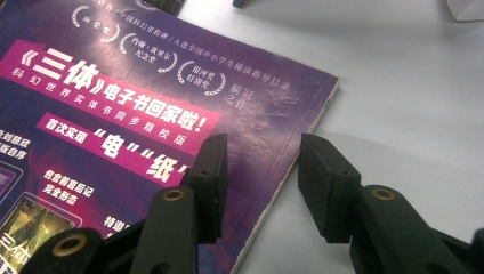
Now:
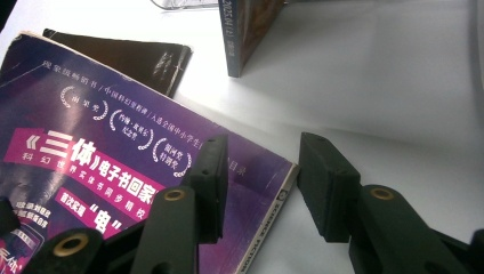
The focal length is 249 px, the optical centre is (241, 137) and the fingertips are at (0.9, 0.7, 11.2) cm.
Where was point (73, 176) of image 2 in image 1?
[66, 100]
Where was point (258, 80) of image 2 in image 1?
[262, 10]
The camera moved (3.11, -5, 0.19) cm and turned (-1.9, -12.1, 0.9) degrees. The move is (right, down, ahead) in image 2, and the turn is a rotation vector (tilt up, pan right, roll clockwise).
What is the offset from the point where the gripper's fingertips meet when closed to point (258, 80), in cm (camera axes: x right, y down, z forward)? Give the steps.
In image 1: (262, 10)
Lens distortion: small
Without the rotation = (262, 10) rotated by (1.9, 12.1, -0.9) degrees = (315, -7)
Disparity in y = -7 − 80 = -87 px
Pixels from centre = -7 − 137 = -144 px
Depth = (focal length × move down − pixels from centre × move ahead) ÷ disparity = (249 × (-5) − (-144) × 0.19) ÷ (-87) = (-1245 − (-27.36)) ÷ (-87) = -1217.64 ÷ (-87) = 14.0 cm
Right of the camera = (x − centre x) × depth ÷ focal length = (258 − 241) × 14.0 ÷ 249 = 1.0 cm
Down from the camera = (y − centre y) × depth ÷ focal length = (80 − 137) × 14.0 ÷ 249 = -3.2 cm
Offset = (right, down, depth) − fingertips = (1.0, -3.2, 14.0) − (0.9, 0.7, 11.2) = (0.1, -3.9, 2.8) cm
Is that point where the fingertips would close? no
